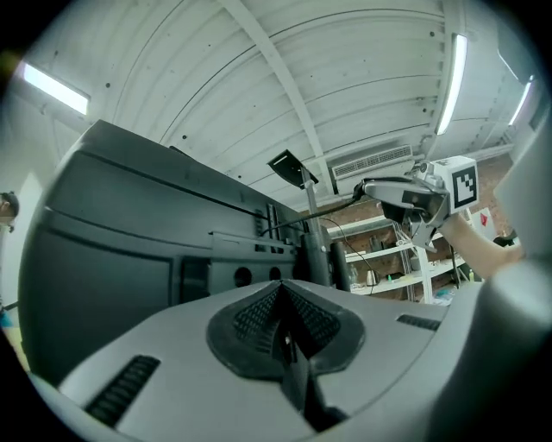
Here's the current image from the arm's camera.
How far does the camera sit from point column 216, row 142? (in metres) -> approx. 1.427 m
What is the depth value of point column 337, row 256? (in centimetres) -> approx. 43.6 cm
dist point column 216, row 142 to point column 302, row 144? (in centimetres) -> approx. 111.5 cm
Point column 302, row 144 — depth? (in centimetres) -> approx. 158.2 cm
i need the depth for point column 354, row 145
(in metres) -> approx. 1.521 m
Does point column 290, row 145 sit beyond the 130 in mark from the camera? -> nope
